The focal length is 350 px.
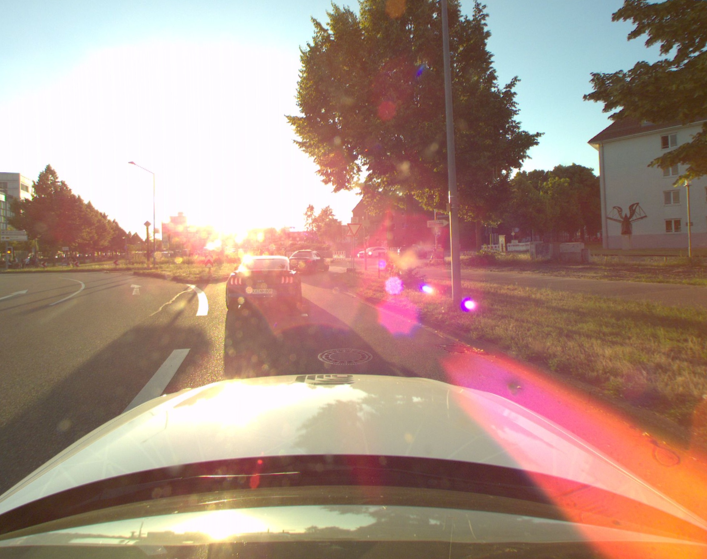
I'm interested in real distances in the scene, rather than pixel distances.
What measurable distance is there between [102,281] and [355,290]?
15.8 metres

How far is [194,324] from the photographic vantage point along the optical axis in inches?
281

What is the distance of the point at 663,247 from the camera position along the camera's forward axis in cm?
3610

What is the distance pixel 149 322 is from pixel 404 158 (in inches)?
299

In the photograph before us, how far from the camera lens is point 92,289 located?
14.1 metres

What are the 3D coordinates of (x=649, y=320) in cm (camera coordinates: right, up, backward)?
(485, -63, -647)

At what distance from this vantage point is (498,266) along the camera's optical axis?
21.7 meters

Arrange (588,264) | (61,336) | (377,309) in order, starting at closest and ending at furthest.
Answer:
(61,336) < (377,309) < (588,264)

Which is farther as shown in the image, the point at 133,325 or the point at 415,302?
the point at 415,302

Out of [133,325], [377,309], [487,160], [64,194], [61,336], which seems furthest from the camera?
[64,194]

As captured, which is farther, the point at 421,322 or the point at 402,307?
the point at 402,307

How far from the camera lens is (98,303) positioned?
10143 millimetres

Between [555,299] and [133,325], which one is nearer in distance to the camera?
[133,325]

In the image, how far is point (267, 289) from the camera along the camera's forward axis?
8.06 metres

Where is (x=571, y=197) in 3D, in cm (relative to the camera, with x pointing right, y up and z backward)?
(4131, 1579, -7085)

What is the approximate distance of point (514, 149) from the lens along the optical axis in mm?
10362

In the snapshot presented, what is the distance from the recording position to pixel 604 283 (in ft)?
39.1

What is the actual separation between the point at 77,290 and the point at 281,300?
11.4 metres

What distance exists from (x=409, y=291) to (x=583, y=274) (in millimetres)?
7898

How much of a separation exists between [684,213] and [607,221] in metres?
5.71

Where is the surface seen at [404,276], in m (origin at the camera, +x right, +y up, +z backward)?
(1.79, 0.15, -13.35)

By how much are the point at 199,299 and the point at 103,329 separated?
415cm

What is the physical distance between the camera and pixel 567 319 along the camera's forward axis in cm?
676
